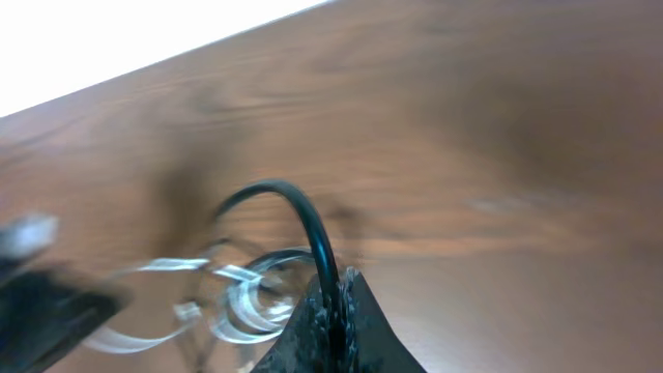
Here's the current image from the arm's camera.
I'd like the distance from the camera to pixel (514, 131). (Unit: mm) approximately 320 mm
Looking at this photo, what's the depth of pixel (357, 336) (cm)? approximately 7.1 cm
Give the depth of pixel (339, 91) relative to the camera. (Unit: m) approximately 0.404 m
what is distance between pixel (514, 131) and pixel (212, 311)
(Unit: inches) approximately 14.8 in
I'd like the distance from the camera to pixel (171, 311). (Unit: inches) approximately 16.1 in
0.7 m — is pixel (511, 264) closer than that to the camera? yep
